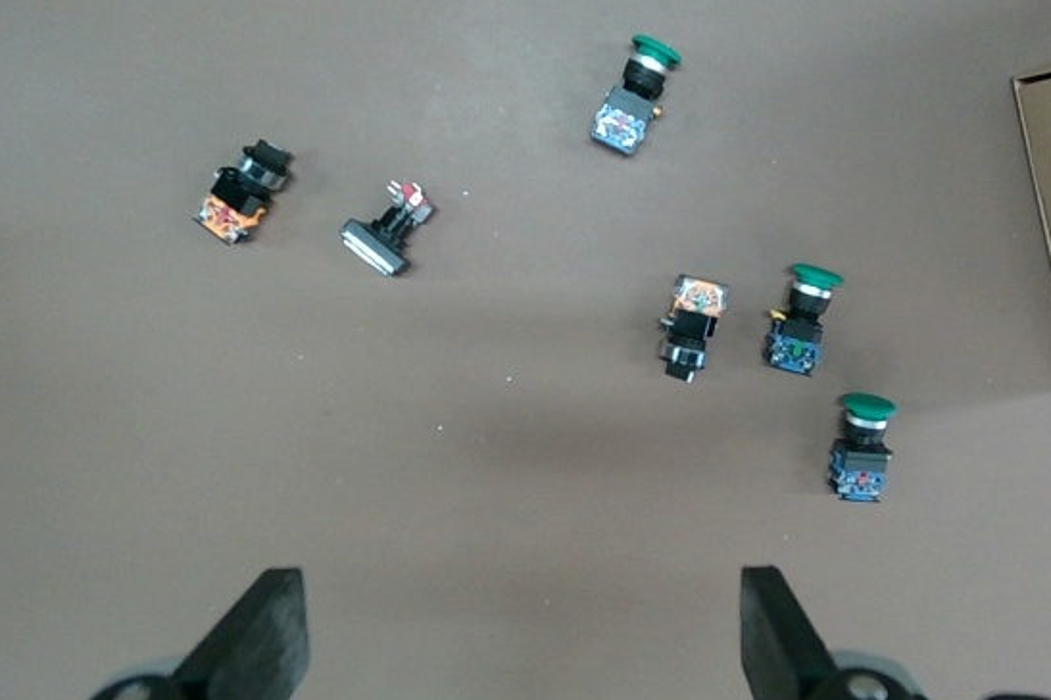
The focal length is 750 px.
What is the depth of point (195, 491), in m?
0.60
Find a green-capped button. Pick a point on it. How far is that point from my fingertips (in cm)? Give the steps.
Where the fingertips would meet: pixel (522, 591), depth: about 16.4 cm
Green-capped button: pixel (871, 408), depth: about 55.7 cm
Ahead = object depth - fingertip depth = 55.7 - 16.4 = 39.3 cm
Right of the fingertips: about 23.6 cm
Down from the fingertips: about 0.7 cm
Straight-line distance = sqrt(ahead^2 + right^2 + down^2) = sqrt(39.3^2 + 23.6^2 + 0.7^2) = 45.8 cm
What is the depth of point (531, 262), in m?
0.57
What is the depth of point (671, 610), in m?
0.61
